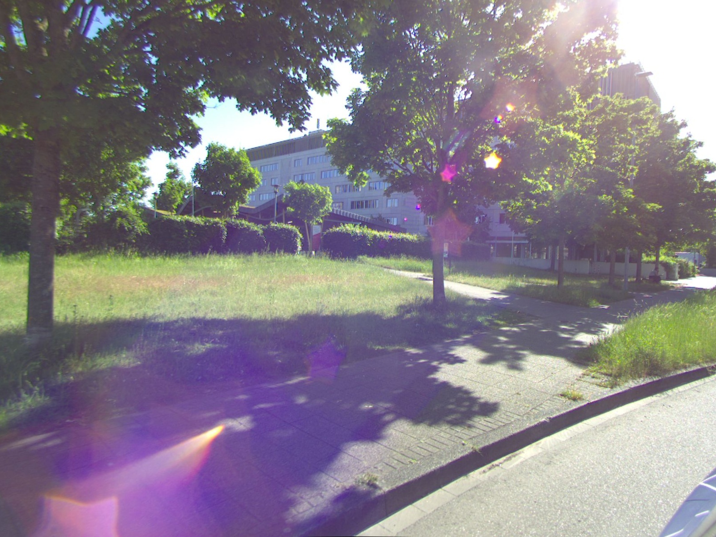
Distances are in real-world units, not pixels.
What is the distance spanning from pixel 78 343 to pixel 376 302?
25.0 feet

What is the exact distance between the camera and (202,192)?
83.8 ft

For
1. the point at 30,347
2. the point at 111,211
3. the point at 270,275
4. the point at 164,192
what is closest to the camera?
the point at 30,347

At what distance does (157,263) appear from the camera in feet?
62.0

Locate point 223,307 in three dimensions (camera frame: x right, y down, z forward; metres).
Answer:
(-2.86, 0.79, 9.42)

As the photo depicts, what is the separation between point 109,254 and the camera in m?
18.8

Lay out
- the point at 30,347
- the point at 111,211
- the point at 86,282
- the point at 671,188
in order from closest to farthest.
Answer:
1. the point at 30,347
2. the point at 86,282
3. the point at 111,211
4. the point at 671,188

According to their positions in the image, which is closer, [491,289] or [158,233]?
[491,289]

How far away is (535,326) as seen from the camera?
9058 millimetres

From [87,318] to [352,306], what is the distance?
17.3ft

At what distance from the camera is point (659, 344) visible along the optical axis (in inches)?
247

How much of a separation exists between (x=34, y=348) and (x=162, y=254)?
54.8 ft

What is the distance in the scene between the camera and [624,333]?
7199mm

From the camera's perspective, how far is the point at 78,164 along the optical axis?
66.0 feet

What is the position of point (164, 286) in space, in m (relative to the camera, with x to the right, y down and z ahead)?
(-4.92, 0.43, 11.28)

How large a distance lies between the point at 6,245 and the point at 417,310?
16667mm

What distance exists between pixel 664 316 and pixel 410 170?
238 inches

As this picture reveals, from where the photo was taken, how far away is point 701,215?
2564 centimetres

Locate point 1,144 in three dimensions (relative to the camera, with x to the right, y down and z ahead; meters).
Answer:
(-19.95, -6.69, 24.76)

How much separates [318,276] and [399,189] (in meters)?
6.98

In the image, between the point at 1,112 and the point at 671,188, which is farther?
the point at 671,188

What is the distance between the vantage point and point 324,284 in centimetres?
1481

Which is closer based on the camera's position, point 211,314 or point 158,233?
point 211,314
